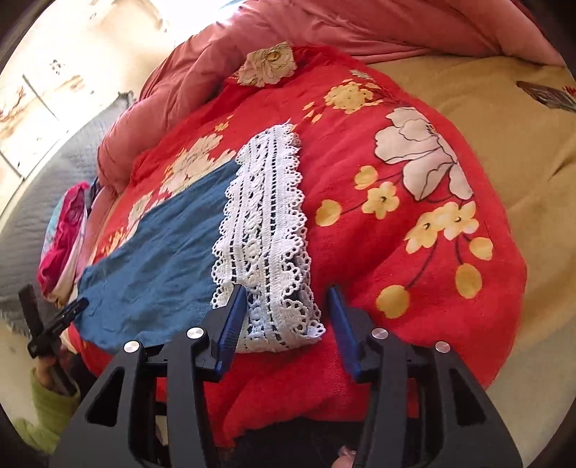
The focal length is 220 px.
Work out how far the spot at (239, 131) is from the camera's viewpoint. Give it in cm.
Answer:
Around 34.0 cm
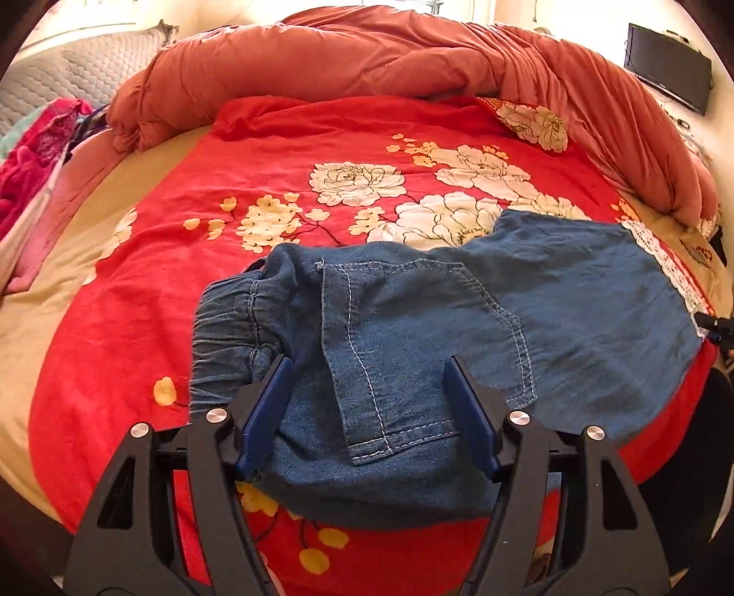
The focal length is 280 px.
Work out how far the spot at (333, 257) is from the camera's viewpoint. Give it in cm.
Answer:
Around 15.3 cm
